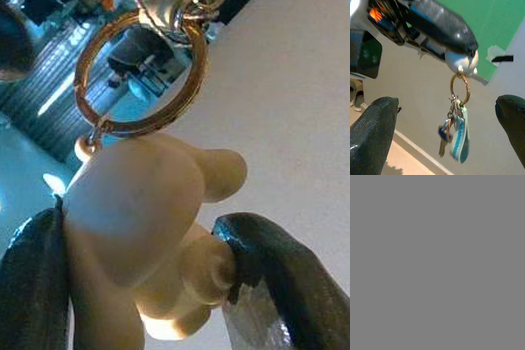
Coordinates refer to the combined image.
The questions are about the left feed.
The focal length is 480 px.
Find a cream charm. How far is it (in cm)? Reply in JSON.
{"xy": [138, 242], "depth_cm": 8.5}
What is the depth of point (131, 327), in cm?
8.5
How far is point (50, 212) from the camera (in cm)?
9.2
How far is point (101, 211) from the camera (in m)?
0.090
